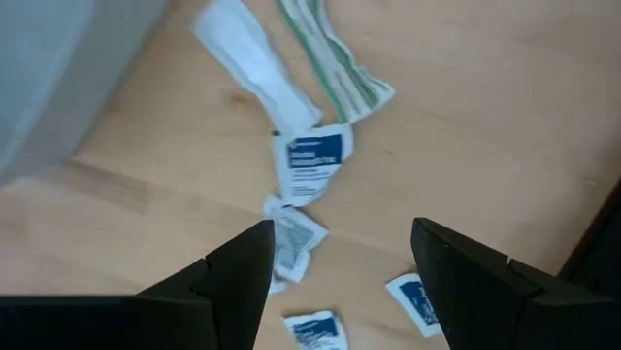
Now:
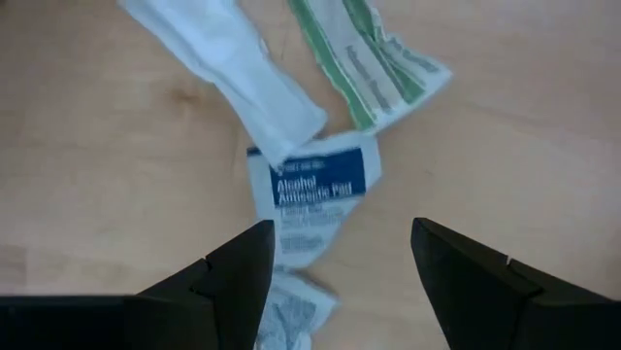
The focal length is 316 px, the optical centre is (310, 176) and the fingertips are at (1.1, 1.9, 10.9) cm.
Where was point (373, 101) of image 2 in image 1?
[349, 105]
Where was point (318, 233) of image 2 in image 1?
[314, 185]
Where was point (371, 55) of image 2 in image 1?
[348, 78]
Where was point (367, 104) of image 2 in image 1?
[345, 107]
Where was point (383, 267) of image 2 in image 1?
[357, 211]
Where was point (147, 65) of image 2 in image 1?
[216, 80]
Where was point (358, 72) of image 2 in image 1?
[341, 87]
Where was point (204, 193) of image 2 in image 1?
[246, 157]
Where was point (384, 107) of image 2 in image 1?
[355, 109]
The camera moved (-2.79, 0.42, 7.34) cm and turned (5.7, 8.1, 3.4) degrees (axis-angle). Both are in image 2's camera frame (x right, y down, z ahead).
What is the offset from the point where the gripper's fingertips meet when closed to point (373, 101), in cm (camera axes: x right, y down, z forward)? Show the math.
Same point in image 1: (349, 105)
Lens distortion: small
Corrected for the turn = (349, 105) rotated by (-5.7, -8.1, -3.4) degrees = (301, 137)
Disparity in x = 301 - 373 = -72 px
Pixels from centre = 301 - 310 = -9 px
Depth = (focal length * move right - pixels from centre * move ahead) / disparity = (316 * (-2.79) - (-9) * 7.34) / (-72) = (-881.64 - (-66.06)) / (-72) = -815.58 / (-72) = 11.3 cm
Right of the camera = (x - centre x) * depth / focal length = (373 - 310) * 11.3 / 316 = 2.3 cm
Down from the camera = (y - centre y) * depth / focal length = (101 - 176) * 11.3 / 316 = -2.7 cm
Offset = (right, down, depth) - fingertips = (2.3, -2.7, 11.3) - (1.1, 1.9, 10.9) = (1.2, -4.6, 0.4) cm
Between the fingers? no
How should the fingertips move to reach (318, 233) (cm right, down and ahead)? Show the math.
Same point in image 1: (314, 185)
Lens distortion: small
Corrected for the turn = (314, 185) rotated by (-5.7, -8.1, -3.4) degrees = (270, 218)
Disparity in x = 270 - 318 = -48 px
Pixels from centre = 270 - 310 = -40 px
Depth = (focal length * move right - pixels from centre * move ahead) / disparity = (316 * (-2.79) - (-40) * 7.34) / (-48) = (-881.64 - (-293.6)) / (-48) = -588.04 / (-48) = 12.3 cm
Right of the camera = (x - centre x) * depth / focal length = (318 - 310) * 12.3 / 316 = 0.3 cm
Down from the camera = (y - centre y) * depth / focal length = (233 - 176) * 12.3 / 316 = 2.2 cm
Offset = (right, down, depth) - fingertips = (0.3, 2.2, 12.3) - (1.1, 1.9, 10.9) = (-0.8, 0.3, 1.4) cm
Between the fingers? maybe
